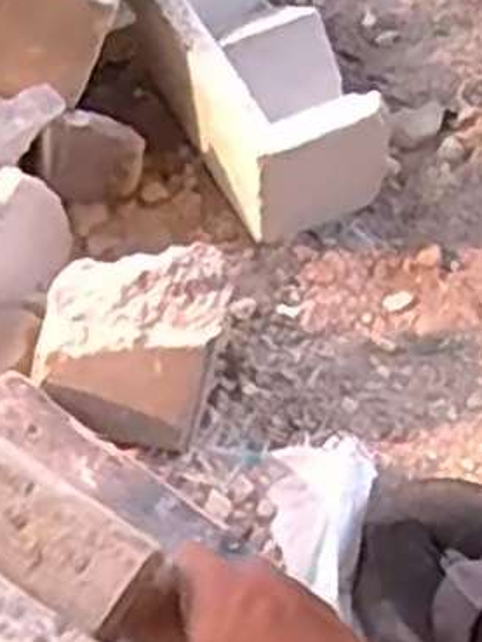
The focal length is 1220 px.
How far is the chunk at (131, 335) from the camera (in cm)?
76.0
